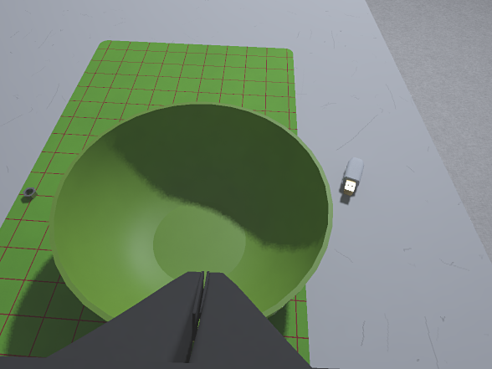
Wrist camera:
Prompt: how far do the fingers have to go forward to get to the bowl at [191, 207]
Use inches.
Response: 7.0 in

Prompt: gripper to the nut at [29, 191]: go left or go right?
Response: left

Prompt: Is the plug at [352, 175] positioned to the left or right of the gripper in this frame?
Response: right

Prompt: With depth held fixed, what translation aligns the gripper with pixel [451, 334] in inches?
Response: 6.4 in to the right, then 3.7 in down

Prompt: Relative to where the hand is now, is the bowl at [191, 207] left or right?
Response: left

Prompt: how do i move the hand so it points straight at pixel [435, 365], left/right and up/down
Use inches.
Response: 5.7 in to the right, then 4.2 in down

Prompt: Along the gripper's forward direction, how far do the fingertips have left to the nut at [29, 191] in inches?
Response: 7.5 in

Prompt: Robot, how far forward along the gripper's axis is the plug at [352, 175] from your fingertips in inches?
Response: 7.9 in

